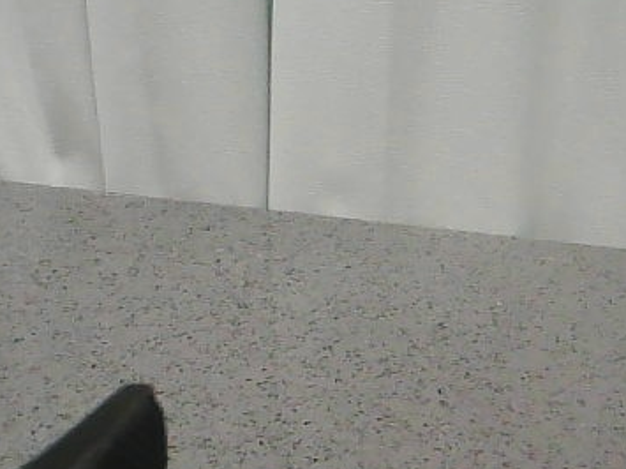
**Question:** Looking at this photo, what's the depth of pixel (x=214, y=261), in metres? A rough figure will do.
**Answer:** About 0.56 metres

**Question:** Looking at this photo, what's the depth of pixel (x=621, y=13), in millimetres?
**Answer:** About 526 millimetres

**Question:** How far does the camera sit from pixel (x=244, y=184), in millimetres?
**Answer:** About 619 millimetres

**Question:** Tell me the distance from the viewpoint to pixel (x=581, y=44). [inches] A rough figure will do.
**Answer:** About 21 inches

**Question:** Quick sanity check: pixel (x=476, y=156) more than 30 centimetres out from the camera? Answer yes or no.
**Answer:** Yes

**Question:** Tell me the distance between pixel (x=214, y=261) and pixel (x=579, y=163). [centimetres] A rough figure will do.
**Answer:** About 25 centimetres

